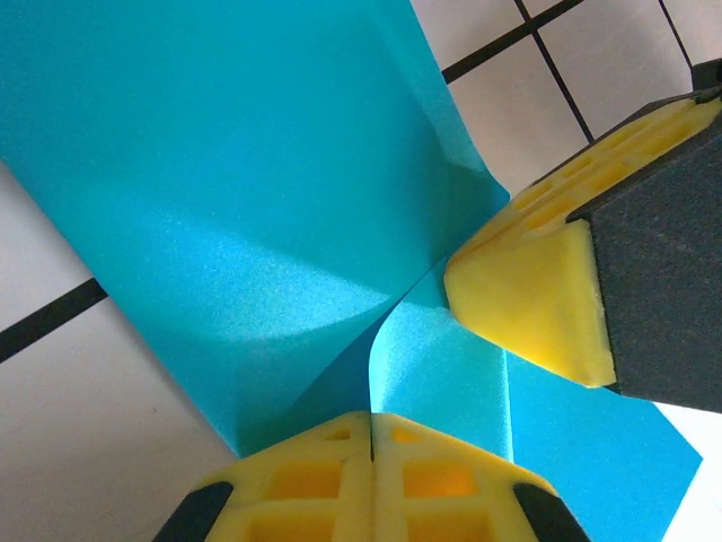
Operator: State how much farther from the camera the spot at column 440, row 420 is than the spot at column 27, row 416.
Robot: around 3.5cm
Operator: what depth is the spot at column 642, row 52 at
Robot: around 18.5cm
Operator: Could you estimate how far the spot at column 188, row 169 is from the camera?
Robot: around 8.4cm
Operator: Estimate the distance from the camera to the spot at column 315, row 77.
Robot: around 10.1cm
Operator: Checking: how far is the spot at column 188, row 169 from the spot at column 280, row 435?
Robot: around 5.4cm
